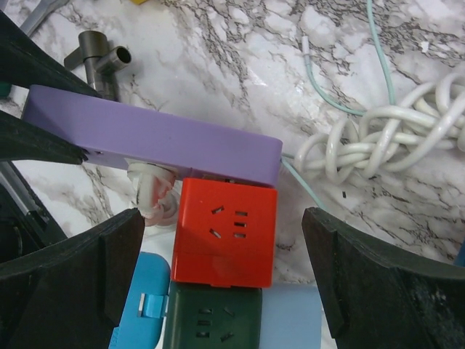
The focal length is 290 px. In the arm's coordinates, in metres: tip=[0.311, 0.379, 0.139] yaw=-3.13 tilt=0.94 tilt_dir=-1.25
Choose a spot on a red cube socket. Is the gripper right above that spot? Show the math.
Red cube socket: at (227, 222)
Spot straight below the gripper: (234, 210)
Offset right in the image ~ -0.003 m
Offset up in the image ~ -0.007 m
Image right, in the arm's axes = (cos(yaw), sin(yaw)) = (cos(-3.13), sin(-3.13)) = (-1.000, -0.012)
Image up, in the arm's axes = (-sin(yaw), cos(yaw)) = (0.012, -1.000)
Move = offset right * image right + offset up * image up = -0.003 * (-1.000, -0.012) + (-0.007) * (0.012, -1.000) = (0.003, 0.007) m
Goal = tip + move = (0.311, 0.379) + (0.003, 0.007) = (0.314, 0.386) m
Distance to move = sqrt(0.003**2 + 0.007**2) = 0.008 m
Lined up (within 0.02 m)? 0.008 < 0.02, so yes
